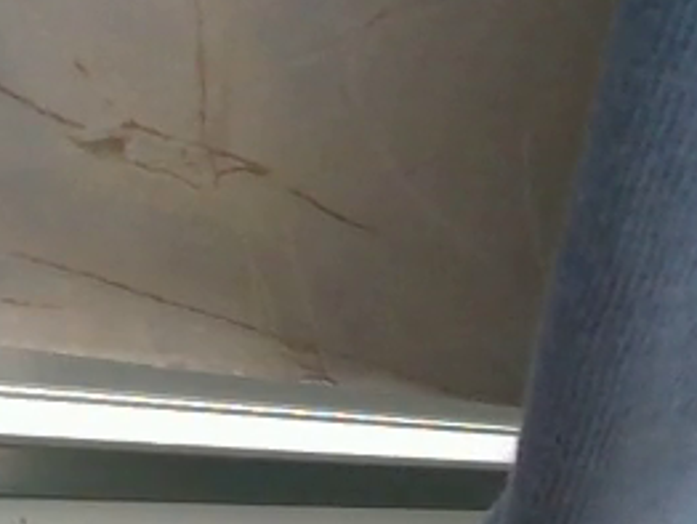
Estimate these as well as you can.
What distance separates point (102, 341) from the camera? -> ~0.098 meters
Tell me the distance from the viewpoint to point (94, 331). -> ~0.097 meters
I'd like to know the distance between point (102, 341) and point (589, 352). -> ~0.044 meters
